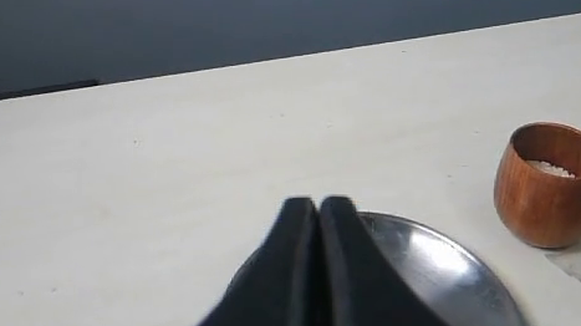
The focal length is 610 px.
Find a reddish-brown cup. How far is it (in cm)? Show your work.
Position in the image: (549, 208)
Edges: (536, 245), (561, 125)
Apparent size = sqrt((561 - 536)^2 + (245 - 125)^2) = 123 px
Actual size ≈ 9.4 cm
Distance from the camera = focal length * actual size / apparent size = 610 * 9.4 / 123 = 46.6 cm
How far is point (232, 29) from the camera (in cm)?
100.1
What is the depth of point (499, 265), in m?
0.46
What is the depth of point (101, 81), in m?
1.00
